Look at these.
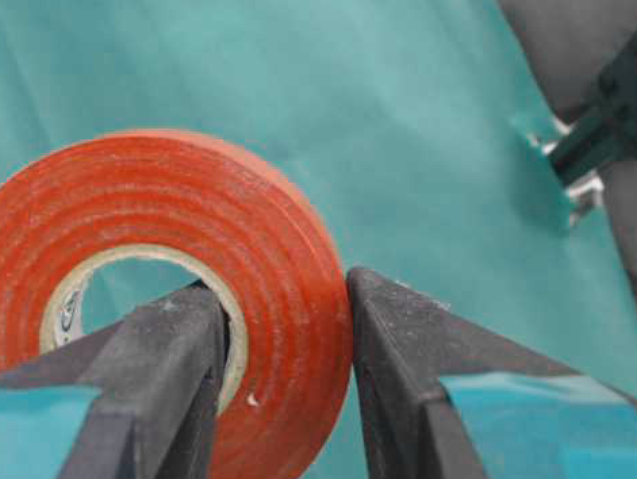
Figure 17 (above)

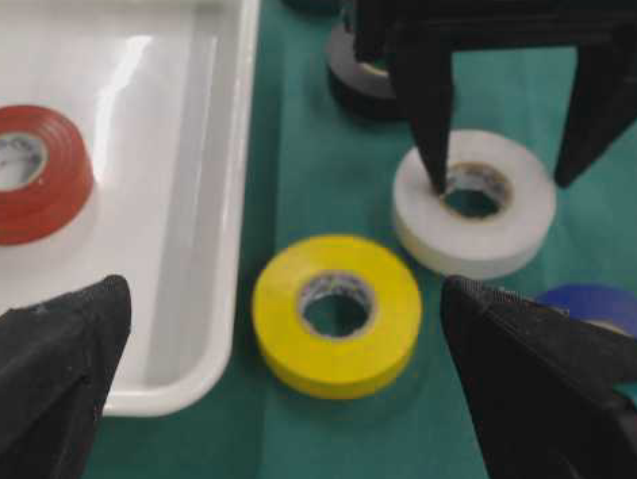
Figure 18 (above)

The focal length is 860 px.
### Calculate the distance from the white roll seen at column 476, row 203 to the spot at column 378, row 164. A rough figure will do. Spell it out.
fifty-four millimetres

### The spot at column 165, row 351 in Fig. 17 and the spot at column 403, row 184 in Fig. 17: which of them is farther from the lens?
the spot at column 403, row 184 in Fig. 17

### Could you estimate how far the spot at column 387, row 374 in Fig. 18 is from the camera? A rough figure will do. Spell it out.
three hundred seventy-one millimetres

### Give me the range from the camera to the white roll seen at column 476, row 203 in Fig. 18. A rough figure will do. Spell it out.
four hundred thirty-five millimetres

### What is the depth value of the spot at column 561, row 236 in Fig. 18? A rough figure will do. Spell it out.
four hundred twenty-six millimetres

